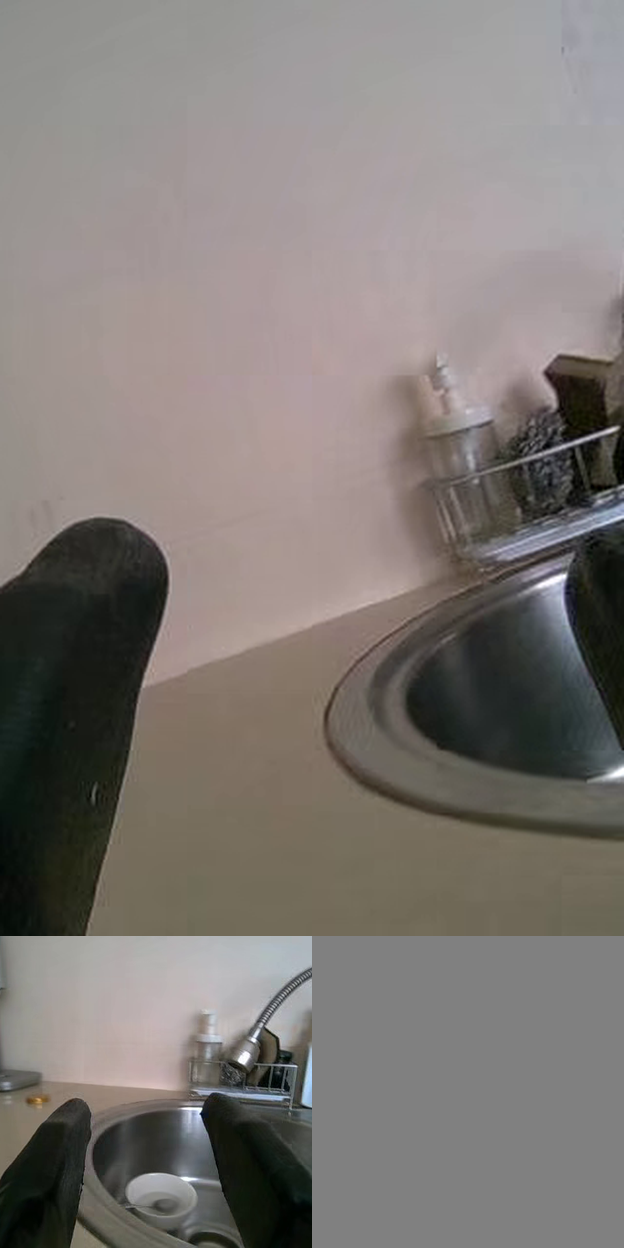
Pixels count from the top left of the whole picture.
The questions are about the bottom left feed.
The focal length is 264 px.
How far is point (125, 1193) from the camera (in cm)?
43.1
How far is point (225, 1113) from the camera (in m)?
0.086
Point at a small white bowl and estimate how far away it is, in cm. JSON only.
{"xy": [160, 1196], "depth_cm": 44.7}
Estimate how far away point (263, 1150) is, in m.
0.063
